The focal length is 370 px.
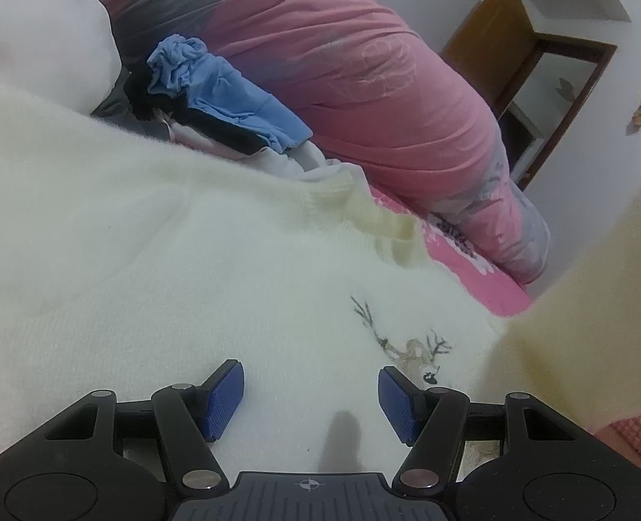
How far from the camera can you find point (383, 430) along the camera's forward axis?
0.537 ft

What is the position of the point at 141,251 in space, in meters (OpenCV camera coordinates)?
(-0.088, -0.006, 0.167)

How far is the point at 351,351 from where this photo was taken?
0.207 meters

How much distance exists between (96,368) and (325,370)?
0.362 feet

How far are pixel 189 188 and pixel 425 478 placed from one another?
0.220m

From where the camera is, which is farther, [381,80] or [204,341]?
[381,80]

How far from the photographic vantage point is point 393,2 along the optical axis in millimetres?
1935

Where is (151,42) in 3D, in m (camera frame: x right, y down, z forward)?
(-0.204, -0.273, 0.364)

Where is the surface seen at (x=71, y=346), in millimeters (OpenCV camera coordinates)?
(-90, 29, 109)

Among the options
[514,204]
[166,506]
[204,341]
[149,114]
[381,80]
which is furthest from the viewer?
[514,204]

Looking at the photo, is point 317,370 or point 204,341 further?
point 317,370

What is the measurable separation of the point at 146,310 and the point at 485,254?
86.6cm

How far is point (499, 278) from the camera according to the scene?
766 millimetres

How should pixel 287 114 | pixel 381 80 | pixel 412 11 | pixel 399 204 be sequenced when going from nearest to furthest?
pixel 287 114 < pixel 381 80 < pixel 399 204 < pixel 412 11

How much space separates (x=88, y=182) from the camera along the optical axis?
16.9 cm

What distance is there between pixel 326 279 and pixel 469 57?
7.664 feet

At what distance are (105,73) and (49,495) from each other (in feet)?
0.894

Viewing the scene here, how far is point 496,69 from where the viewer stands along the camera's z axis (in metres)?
2.111

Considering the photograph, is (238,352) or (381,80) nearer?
(238,352)

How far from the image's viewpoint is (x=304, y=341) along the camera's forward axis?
0.630 feet

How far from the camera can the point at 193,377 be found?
12.9cm

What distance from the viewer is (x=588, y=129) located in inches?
60.91

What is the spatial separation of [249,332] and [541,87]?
3074 mm
